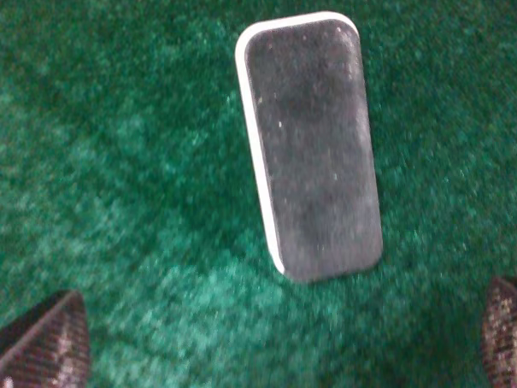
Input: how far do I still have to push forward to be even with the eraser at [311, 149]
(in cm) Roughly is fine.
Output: roughly 13cm
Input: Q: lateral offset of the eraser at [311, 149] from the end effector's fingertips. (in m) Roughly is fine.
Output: right 0.02m
